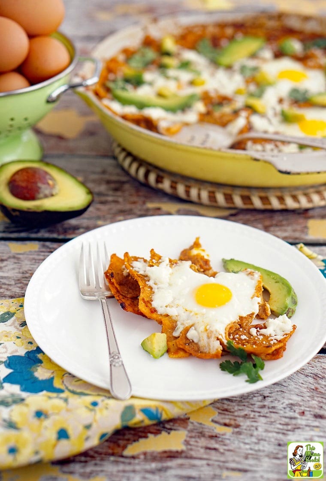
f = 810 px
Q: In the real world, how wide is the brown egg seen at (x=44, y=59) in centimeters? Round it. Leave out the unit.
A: 4
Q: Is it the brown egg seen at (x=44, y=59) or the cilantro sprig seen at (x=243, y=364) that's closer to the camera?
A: cilantro sprig
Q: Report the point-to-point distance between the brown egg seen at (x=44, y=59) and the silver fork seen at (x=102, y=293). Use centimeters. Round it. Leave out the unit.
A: 26
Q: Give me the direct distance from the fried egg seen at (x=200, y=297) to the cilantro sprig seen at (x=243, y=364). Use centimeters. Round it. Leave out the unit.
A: 7
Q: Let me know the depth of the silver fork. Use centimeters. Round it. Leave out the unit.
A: 65
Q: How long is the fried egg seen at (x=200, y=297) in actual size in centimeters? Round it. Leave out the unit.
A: 10
